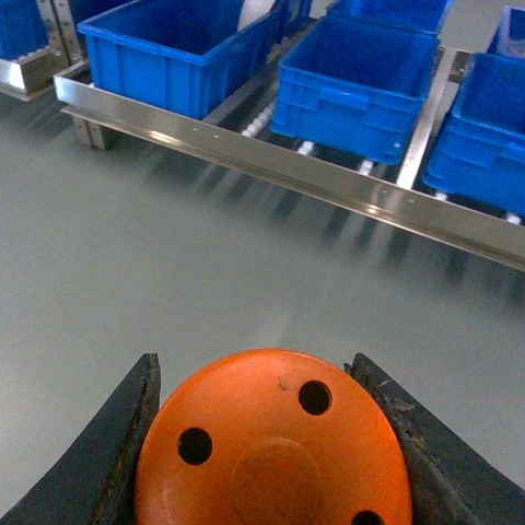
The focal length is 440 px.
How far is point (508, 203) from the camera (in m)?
0.922
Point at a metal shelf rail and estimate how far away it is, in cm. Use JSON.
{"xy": [232, 139], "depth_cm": 105.4}
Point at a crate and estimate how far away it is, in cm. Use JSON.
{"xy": [174, 55], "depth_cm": 97.5}
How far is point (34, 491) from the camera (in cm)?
6.2
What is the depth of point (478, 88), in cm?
116.0
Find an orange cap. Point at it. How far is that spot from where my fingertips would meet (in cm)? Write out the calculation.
Where the fingertips would meet: at (247, 370), depth ~ 10.1 cm
Orange cap: at (271, 438), depth ~ 7.1 cm
Forward = object depth - fingertip depth = 7.1 - 10.1 = -3.0 cm
Right of the fingertips ~ 0.1 cm
Down from the fingertips ~ 0.4 cm
Straight-line distance = sqrt(forward**2 + right**2 + down**2) = sqrt((-3.0)**2 + 0.1**2 + 0.4**2) = 3.0 cm
